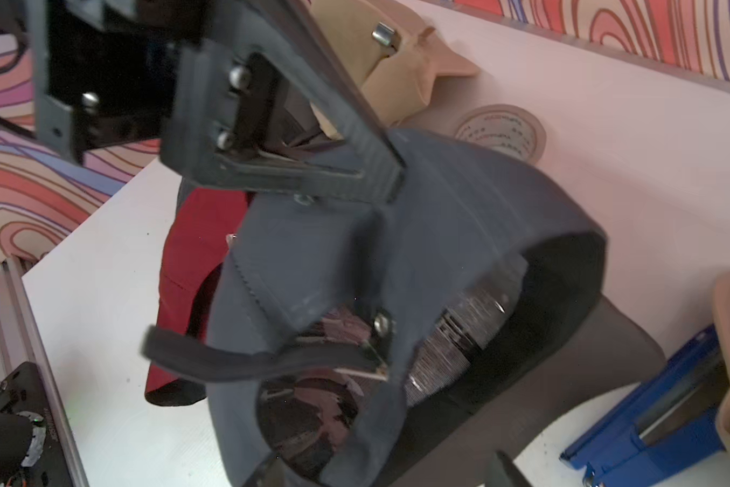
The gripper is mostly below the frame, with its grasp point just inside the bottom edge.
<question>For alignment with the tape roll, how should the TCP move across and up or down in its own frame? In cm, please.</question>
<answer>right 11.9, up 3.7</answer>
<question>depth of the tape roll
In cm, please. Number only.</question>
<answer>39.5</answer>
